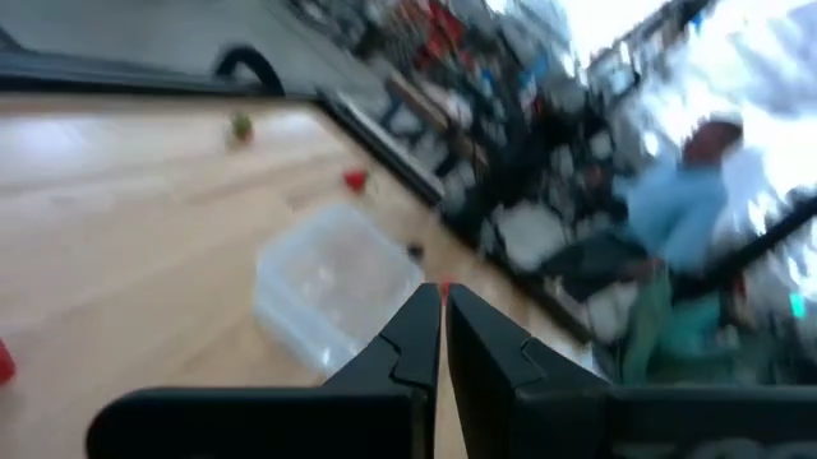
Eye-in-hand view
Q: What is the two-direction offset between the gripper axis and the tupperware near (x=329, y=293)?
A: To line the gripper up with the tupperware near (x=329, y=293) in its own frame, it should move 8.9 cm left and 13.2 cm down.
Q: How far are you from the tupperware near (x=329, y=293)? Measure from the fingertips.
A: The straight-line distance between the gripper tips and the tupperware near (x=329, y=293) is 29.8 cm.
